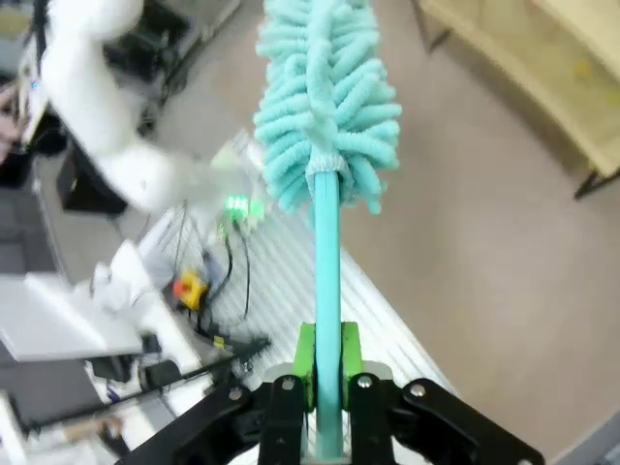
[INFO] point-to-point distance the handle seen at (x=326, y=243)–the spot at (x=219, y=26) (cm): 238.8
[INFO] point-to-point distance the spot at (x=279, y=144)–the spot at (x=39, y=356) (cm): 75.1
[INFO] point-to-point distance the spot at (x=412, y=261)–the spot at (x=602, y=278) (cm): 36.9
